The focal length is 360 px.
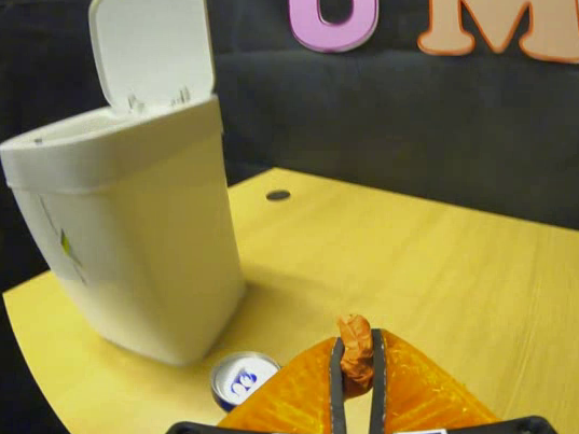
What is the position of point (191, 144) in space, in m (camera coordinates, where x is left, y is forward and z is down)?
(0.087, 0.298, -0.071)

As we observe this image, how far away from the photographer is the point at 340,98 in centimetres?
76.2

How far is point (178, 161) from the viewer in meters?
0.285

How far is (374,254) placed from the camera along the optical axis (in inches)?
20.59

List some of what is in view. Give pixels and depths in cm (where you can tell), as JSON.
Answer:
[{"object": "pop can", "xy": [245, 379], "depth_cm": 22.6}, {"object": "crumpled paper", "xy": [355, 349]}, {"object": "wooden table", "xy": [531, 273], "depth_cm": 42.5}, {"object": "white bin", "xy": [143, 228], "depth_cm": 26.2}]

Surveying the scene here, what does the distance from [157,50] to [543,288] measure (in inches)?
24.37

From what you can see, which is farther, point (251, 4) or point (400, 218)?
point (251, 4)

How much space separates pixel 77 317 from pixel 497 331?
0.567m

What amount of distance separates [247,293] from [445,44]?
2.018 feet

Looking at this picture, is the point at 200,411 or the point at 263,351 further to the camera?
the point at 263,351

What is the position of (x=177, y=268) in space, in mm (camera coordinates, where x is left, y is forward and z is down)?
(104, 312, 52)

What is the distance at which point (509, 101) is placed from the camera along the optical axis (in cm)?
54.0

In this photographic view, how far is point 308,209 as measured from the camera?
2.260ft

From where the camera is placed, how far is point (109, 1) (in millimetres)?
340

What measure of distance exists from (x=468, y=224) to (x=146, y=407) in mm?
592

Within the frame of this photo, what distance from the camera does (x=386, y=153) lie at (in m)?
0.760

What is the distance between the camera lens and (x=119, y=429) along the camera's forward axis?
26.7 centimetres
